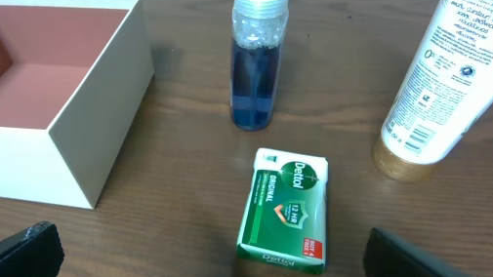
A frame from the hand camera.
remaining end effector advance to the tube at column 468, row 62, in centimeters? 11.5 centimeters forward.
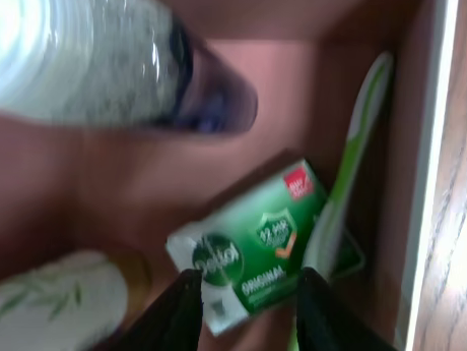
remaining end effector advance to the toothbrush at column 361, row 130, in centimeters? 8.3 centimeters forward.
